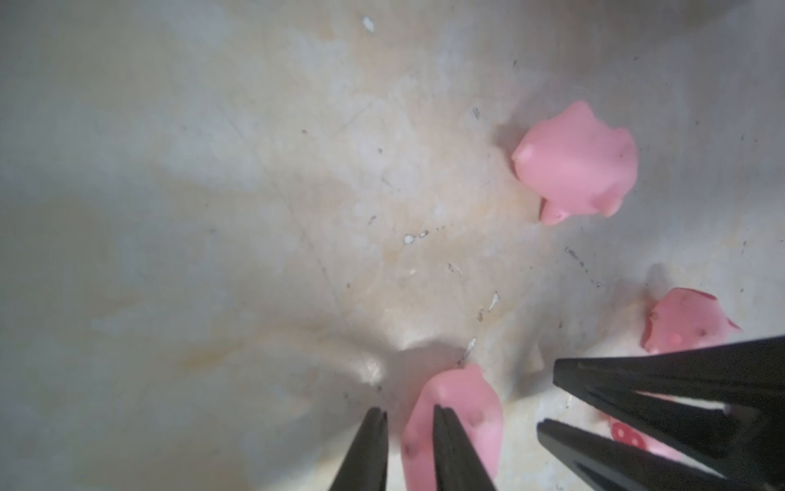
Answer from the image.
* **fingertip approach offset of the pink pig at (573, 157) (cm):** 3.3
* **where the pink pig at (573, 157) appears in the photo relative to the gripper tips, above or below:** above
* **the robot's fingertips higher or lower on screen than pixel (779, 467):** higher
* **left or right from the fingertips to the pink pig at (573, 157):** right
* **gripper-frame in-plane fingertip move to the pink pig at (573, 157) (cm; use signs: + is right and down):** 5.8, -7.4
